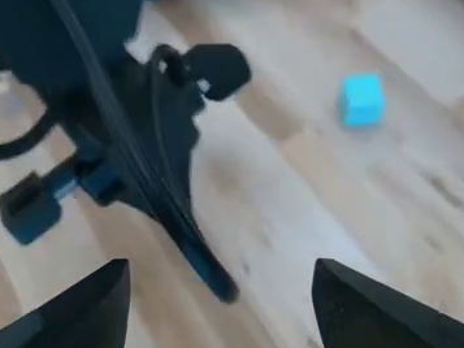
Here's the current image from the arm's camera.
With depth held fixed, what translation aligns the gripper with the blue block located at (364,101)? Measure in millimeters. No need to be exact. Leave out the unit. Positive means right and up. [134, 18]
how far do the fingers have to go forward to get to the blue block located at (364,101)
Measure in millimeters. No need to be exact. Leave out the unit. 250
